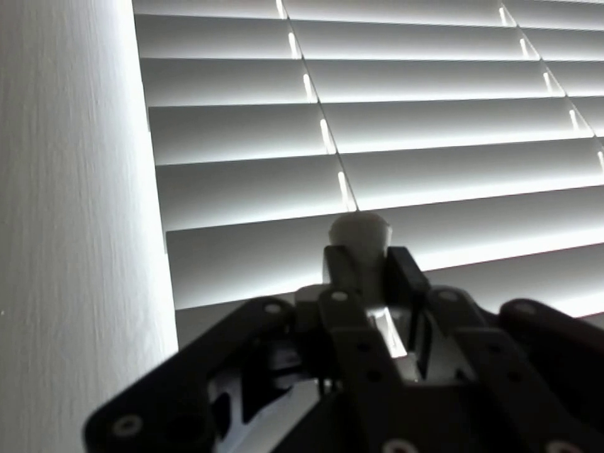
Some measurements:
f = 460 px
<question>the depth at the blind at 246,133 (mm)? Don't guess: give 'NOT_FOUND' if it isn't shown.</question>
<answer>288mm</answer>
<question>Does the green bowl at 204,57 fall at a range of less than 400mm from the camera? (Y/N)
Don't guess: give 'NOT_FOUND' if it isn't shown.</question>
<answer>NOT_FOUND</answer>
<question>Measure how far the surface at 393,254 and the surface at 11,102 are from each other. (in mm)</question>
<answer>281mm</answer>
